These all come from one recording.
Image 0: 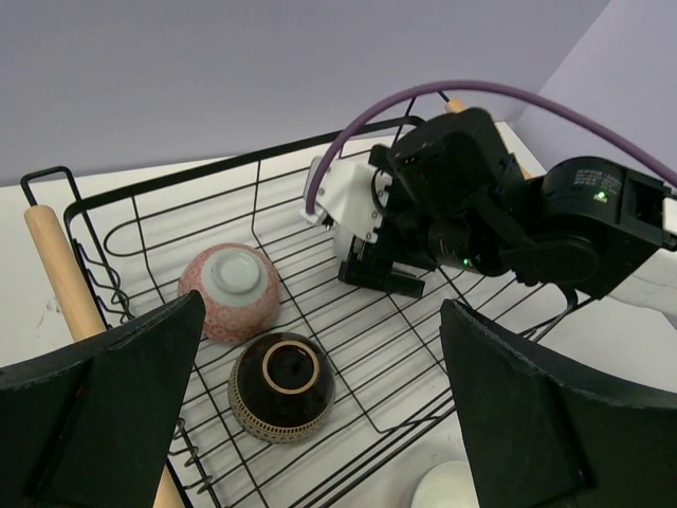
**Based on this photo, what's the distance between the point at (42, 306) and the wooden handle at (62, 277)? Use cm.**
22.0 centimeters

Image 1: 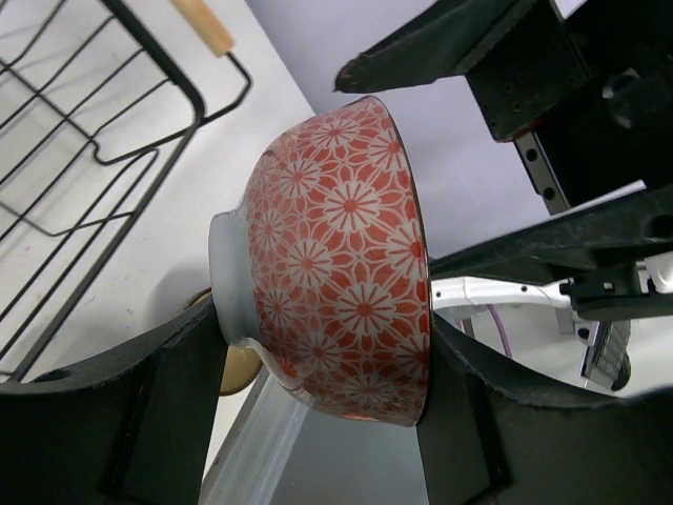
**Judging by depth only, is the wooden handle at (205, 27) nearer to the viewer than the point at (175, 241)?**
yes

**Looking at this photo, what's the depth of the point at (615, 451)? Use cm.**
4.2 centimeters

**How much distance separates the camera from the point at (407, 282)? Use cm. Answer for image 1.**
9.6 centimeters

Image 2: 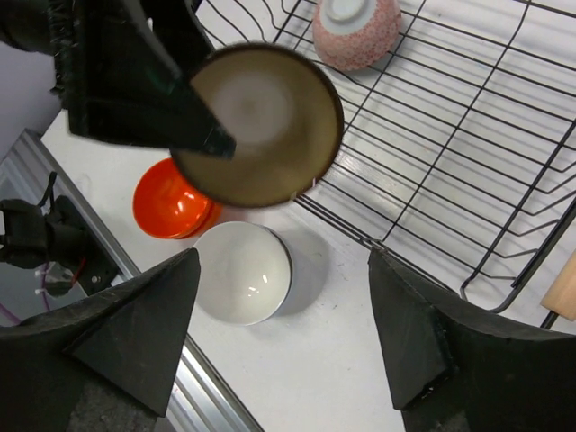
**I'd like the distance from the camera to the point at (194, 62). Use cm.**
25.1 centimeters

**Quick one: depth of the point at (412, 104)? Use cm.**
44.1 centimeters

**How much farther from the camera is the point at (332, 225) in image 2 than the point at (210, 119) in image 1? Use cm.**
13.0 centimeters

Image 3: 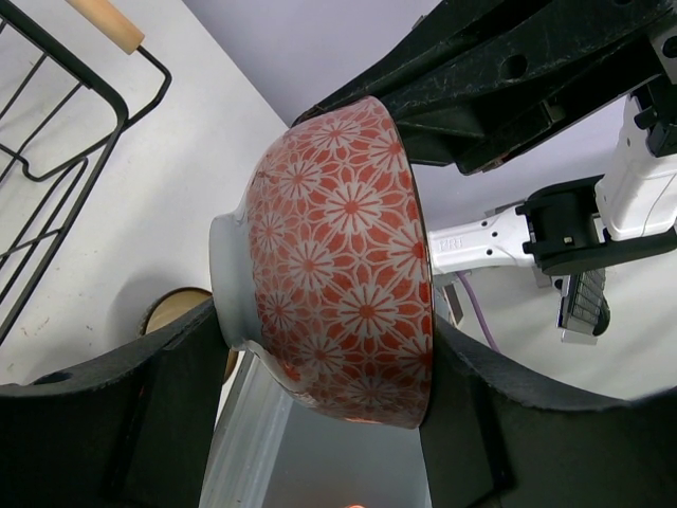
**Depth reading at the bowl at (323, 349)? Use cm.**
11.1 centimeters

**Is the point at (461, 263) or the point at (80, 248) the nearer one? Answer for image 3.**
the point at (80, 248)

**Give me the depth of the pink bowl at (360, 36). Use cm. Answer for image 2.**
41.8 centimeters

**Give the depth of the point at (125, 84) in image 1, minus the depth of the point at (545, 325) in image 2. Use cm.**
23.3 centimeters

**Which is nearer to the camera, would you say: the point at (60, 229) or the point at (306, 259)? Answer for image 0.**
the point at (60, 229)

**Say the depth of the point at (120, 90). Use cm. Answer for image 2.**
18.7 centimeters

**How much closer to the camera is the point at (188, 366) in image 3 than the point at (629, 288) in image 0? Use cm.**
15.8 centimeters

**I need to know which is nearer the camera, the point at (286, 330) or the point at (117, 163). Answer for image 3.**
the point at (286, 330)

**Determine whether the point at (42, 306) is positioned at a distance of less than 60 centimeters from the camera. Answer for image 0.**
yes

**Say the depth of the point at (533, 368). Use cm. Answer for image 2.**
4.8 centimeters

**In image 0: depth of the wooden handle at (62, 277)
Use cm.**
26.9 centimeters

